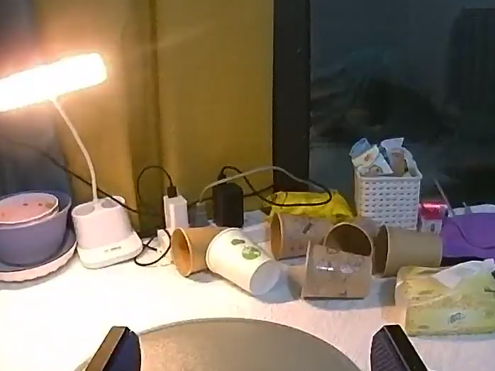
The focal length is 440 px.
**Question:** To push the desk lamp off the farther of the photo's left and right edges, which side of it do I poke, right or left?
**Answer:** left

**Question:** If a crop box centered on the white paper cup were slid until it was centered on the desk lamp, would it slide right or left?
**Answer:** left

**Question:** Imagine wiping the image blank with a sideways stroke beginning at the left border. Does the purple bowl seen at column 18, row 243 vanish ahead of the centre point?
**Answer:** yes

